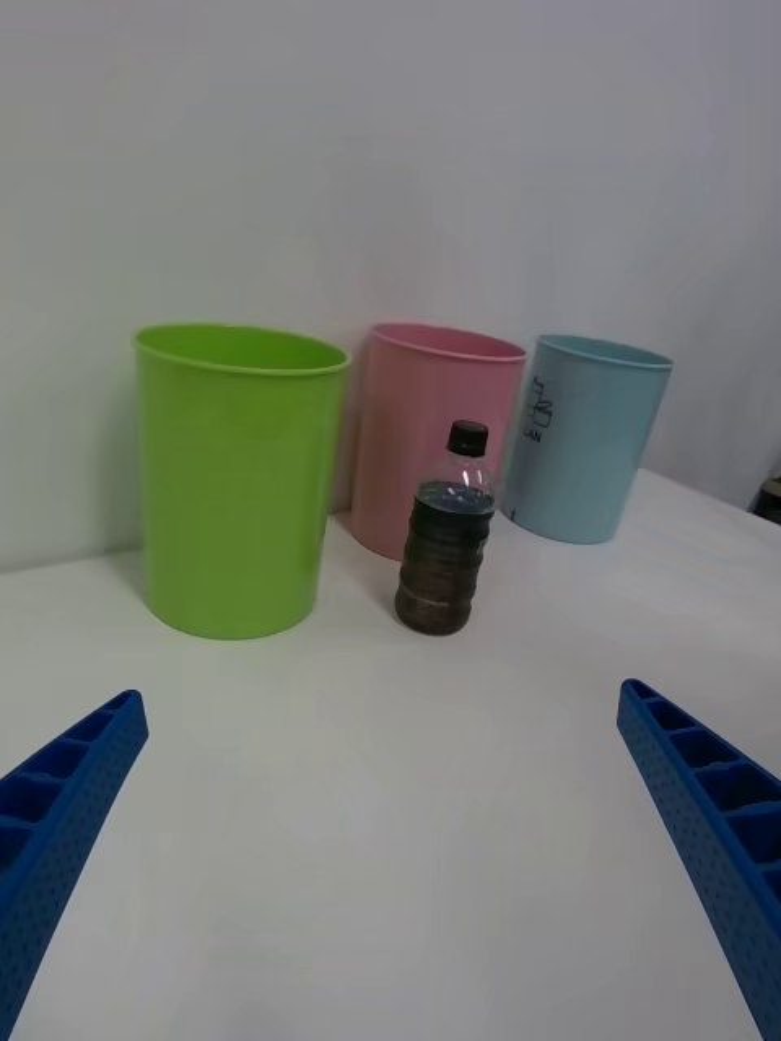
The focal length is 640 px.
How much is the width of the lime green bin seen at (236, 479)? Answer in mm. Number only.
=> 137
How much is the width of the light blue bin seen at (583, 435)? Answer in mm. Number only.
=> 144
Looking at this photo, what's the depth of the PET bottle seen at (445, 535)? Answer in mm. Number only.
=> 483
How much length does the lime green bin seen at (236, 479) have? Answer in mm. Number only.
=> 257
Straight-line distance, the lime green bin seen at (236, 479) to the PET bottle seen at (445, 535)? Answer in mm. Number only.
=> 159
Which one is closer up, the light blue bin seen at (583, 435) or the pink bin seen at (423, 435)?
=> pink bin
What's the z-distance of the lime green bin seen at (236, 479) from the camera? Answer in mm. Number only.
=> 432
